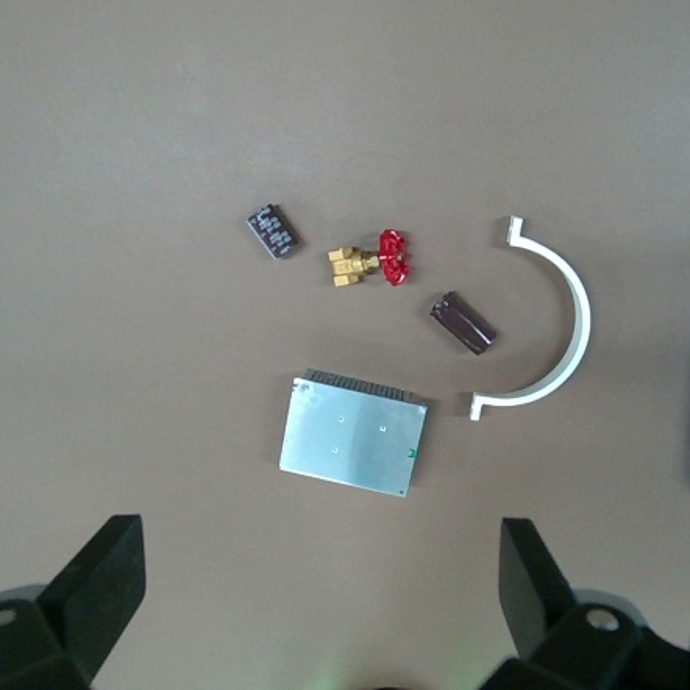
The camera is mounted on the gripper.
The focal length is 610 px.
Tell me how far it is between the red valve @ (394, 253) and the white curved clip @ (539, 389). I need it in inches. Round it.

8 inches

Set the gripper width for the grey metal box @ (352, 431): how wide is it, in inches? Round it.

5 inches

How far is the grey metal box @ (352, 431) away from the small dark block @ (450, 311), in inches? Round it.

6 inches

